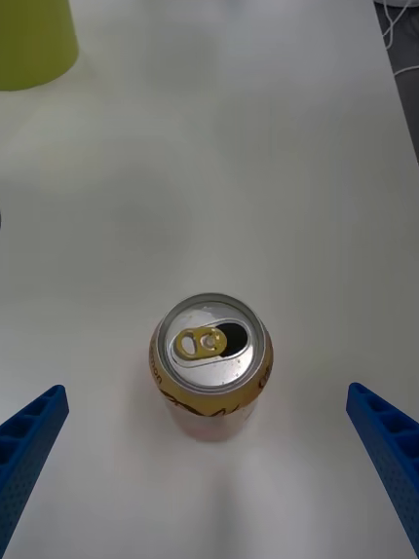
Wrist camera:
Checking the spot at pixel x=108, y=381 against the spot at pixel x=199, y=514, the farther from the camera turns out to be the spot at pixel x=108, y=381.
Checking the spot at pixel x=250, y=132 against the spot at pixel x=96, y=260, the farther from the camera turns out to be the spot at pixel x=250, y=132.
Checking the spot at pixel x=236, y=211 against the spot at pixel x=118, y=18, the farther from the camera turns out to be the spot at pixel x=118, y=18.
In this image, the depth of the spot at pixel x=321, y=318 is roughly 33.8 cm.
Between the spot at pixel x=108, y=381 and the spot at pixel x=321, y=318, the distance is 18.9 cm.
